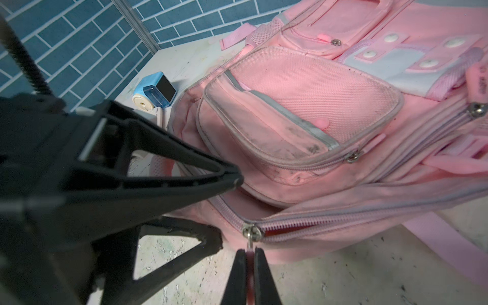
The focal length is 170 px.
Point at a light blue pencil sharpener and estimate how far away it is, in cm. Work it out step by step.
Pixel: (155, 92)
Opposite edges: (137, 107), (169, 81)
Size in the image = sqrt((169 - 137)^2 + (107 - 81)^2) = 41 px
True size ≈ 10.0 cm
Distance from the camera = focal length * true size / size in the image = 170 * 10.0 / 41 = 41.5 cm
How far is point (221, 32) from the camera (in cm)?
56.5
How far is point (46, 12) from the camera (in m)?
0.49
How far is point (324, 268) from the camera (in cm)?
15.7
